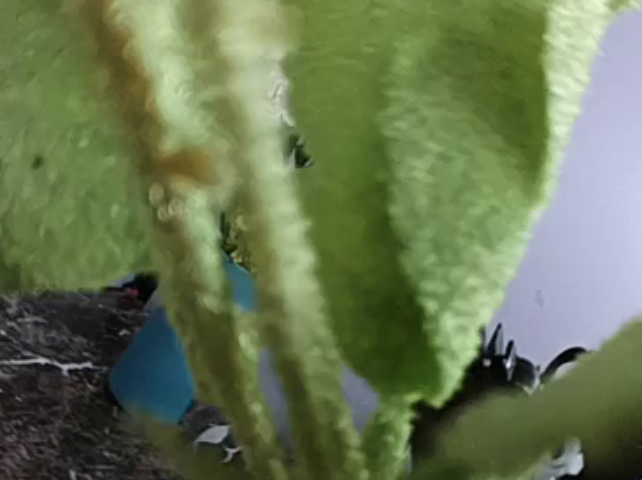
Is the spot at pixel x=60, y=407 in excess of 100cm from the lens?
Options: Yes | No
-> No
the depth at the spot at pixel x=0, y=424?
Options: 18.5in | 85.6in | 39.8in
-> 18.5in
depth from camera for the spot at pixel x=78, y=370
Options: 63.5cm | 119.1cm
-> 63.5cm
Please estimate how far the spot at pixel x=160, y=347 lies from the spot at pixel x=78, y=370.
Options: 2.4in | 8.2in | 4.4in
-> 4.4in
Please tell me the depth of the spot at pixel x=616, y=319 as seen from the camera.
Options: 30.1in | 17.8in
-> 30.1in
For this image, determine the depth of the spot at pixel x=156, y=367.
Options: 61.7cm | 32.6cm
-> 61.7cm
